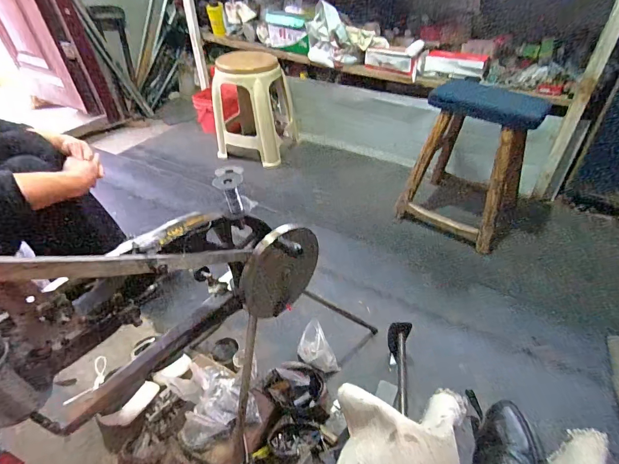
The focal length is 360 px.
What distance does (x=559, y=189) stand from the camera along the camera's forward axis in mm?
1194

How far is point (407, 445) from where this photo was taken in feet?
1.324

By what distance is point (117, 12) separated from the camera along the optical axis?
1681 millimetres

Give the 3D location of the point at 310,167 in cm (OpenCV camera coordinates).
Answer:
(1.2, -34.3, 189.9)

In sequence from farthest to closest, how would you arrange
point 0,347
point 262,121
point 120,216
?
point 262,121 > point 120,216 > point 0,347

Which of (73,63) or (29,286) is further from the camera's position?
(73,63)

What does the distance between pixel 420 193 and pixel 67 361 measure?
1326 mm

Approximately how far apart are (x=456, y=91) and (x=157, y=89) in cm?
152.2

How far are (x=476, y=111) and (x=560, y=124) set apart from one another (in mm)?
271

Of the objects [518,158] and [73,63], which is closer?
[518,158]

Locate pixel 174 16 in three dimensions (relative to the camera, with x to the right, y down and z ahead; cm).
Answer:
(-66.1, -107.0, 183.4)

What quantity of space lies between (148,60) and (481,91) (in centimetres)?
160.6

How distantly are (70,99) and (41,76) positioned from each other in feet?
0.527

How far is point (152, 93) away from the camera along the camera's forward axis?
194.5cm

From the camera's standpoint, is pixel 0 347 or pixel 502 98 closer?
pixel 0 347

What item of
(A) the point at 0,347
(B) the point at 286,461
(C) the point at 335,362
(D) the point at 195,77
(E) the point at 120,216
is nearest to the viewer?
(A) the point at 0,347

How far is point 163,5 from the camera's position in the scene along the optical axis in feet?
5.934

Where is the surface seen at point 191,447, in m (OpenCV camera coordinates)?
(-0.225, 0.418, 0.715)

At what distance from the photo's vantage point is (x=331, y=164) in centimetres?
186.3

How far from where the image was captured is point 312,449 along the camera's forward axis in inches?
28.71

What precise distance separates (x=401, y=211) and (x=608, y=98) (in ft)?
2.284

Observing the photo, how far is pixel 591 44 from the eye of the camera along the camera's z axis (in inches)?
36.14

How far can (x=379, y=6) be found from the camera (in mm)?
1339
